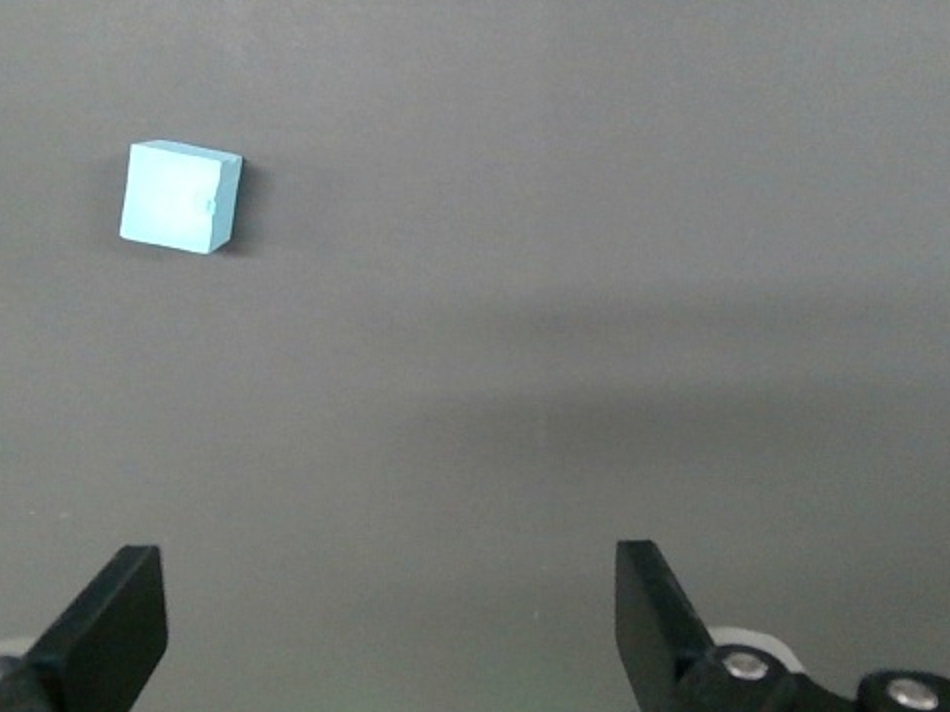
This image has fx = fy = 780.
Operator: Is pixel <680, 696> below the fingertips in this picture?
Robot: yes
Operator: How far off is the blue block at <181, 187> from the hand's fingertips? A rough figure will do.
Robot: 390 mm
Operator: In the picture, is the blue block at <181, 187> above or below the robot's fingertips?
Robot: above
